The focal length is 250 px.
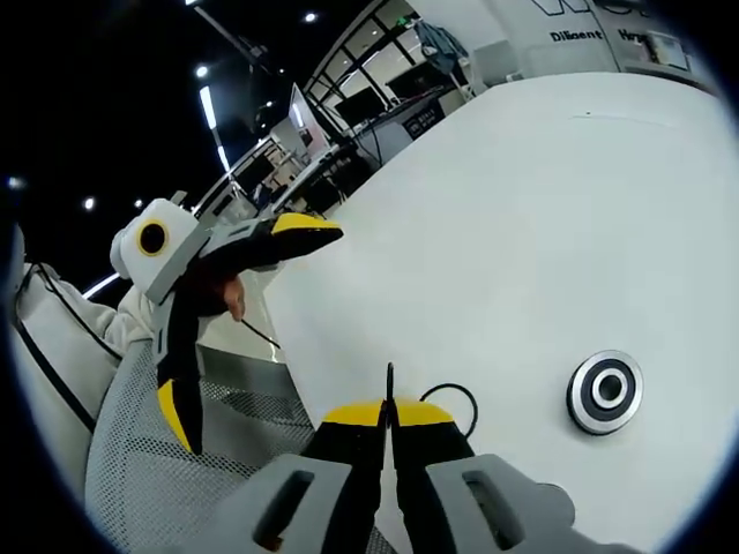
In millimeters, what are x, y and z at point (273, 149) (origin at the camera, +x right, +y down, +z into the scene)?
(-2378, -2926, 4365)

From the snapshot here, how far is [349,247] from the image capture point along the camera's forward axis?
369mm

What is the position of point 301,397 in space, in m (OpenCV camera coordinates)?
(-0.080, 0.114, 0.216)

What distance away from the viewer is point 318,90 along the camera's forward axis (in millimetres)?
3762

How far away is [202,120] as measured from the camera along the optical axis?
2288mm

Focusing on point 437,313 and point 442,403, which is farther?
point 437,313

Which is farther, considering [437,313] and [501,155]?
[501,155]

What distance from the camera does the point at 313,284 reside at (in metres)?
0.362

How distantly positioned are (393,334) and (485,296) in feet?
0.271

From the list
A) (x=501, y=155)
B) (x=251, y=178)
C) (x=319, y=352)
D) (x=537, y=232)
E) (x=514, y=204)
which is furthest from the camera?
(x=251, y=178)

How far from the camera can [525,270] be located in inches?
6.40

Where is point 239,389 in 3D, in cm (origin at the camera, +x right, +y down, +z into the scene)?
(-15.4, 11.5, 21.3)

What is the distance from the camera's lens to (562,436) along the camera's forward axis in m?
0.081

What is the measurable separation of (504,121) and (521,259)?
1.305 feet

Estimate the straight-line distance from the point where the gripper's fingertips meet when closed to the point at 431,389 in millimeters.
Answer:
39

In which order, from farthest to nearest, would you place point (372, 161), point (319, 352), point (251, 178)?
point (251, 178) > point (372, 161) > point (319, 352)

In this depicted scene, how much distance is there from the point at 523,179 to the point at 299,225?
0.246 meters

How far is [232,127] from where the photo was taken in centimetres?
315.2

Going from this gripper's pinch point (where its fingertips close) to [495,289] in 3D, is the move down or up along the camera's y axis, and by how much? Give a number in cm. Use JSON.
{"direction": "up", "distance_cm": 5.7}

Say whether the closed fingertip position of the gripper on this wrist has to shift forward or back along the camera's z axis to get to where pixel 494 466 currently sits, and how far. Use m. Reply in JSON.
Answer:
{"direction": "back", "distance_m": 0.079}

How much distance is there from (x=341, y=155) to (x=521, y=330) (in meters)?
0.706

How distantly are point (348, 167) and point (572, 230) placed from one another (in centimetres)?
268.9

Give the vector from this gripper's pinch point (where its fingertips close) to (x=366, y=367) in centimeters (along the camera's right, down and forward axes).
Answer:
(-1.7, 0.9, 7.1)

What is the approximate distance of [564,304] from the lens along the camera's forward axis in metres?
0.127

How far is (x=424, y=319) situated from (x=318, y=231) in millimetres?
108

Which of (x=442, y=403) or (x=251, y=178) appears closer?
(x=442, y=403)

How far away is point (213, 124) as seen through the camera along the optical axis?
2228 mm
